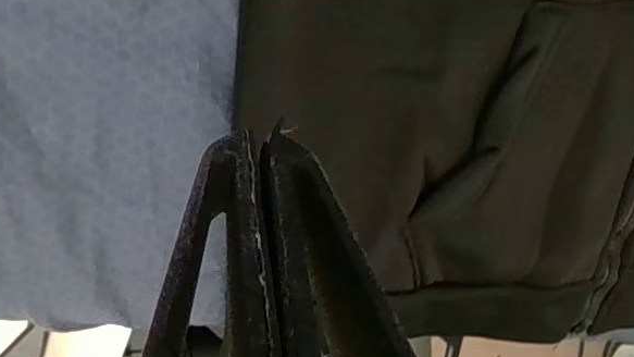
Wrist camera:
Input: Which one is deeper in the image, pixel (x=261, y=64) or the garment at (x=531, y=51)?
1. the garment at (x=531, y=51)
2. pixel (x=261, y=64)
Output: 1
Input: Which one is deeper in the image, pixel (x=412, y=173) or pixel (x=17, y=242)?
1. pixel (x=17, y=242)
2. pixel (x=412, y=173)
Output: 2
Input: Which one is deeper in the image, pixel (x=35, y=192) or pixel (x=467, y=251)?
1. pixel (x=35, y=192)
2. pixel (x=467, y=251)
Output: 2
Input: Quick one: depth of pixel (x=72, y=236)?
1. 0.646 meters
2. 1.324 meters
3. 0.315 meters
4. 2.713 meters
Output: 3
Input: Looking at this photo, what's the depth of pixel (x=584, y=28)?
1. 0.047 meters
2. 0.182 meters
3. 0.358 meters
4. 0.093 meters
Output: 3
